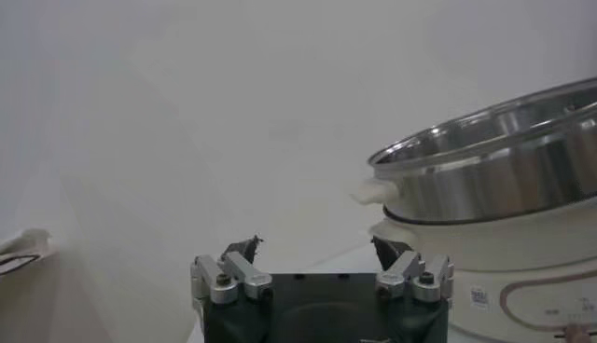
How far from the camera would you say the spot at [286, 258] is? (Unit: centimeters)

approximately 70 cm

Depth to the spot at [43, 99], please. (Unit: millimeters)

approximately 604 mm

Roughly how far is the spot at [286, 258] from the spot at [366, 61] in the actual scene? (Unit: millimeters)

approximately 473 mm

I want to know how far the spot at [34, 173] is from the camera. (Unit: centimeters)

approximately 62 cm

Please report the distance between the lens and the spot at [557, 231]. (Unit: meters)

approximately 0.27 m

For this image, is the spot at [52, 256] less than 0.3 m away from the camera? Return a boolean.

false

